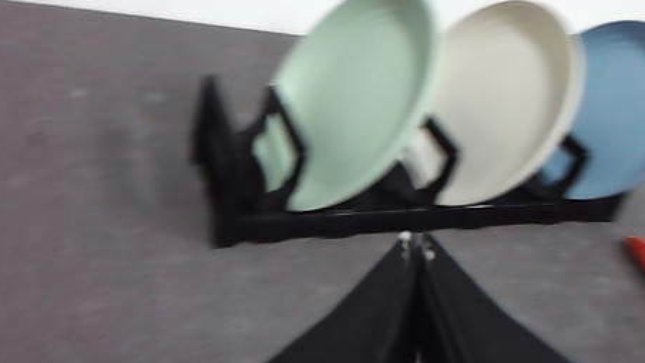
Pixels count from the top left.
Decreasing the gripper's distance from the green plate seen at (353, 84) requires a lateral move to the left.
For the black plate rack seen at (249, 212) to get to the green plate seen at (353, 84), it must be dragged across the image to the right.
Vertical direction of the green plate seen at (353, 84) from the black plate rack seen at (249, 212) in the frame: up
